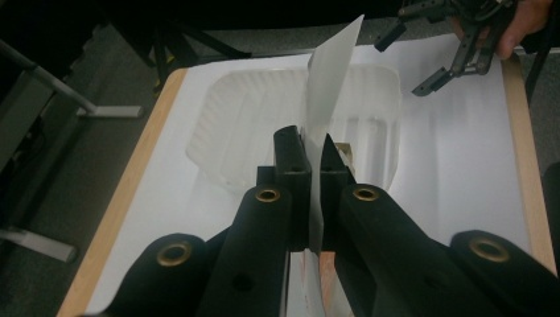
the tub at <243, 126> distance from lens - 411 millimeters
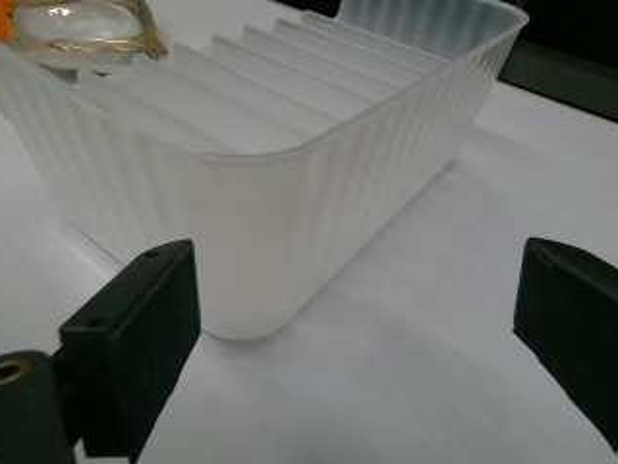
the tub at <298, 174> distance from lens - 104 millimeters
